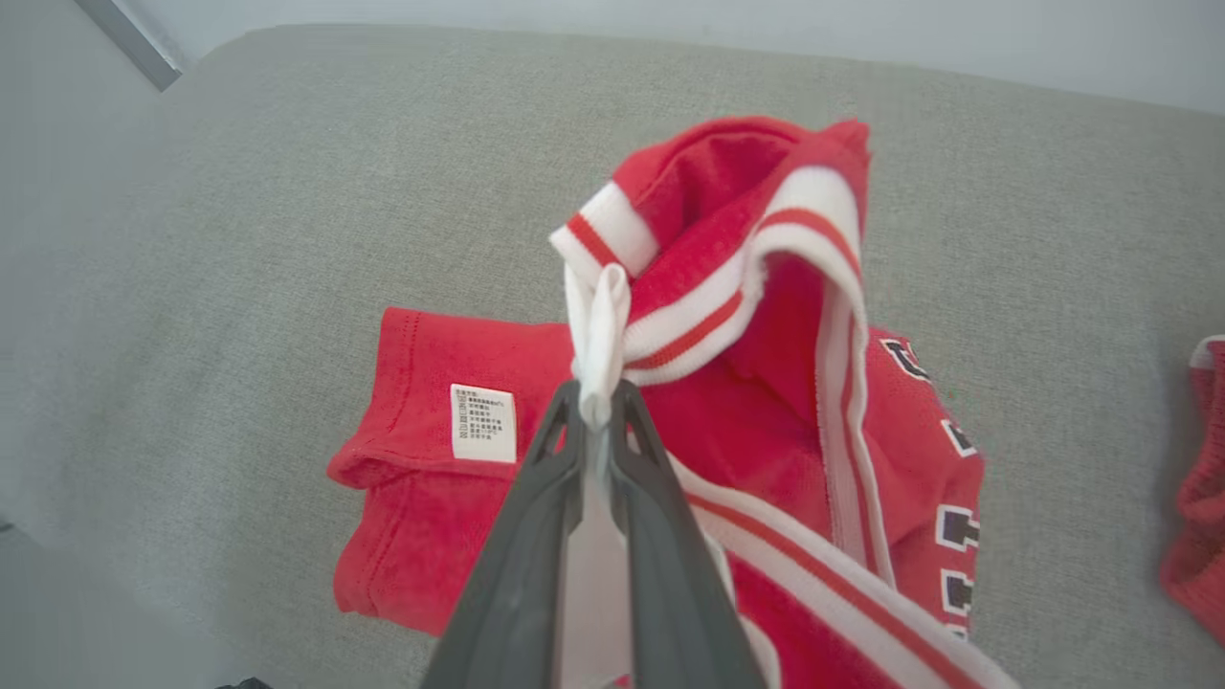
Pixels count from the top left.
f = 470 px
<question>Tell me how far into the scene the label sits, measured from the camera.</question>
<answer>20.1 centimeters</answer>
<question>the label how wide</question>
<answer>2.6 centimeters</answer>
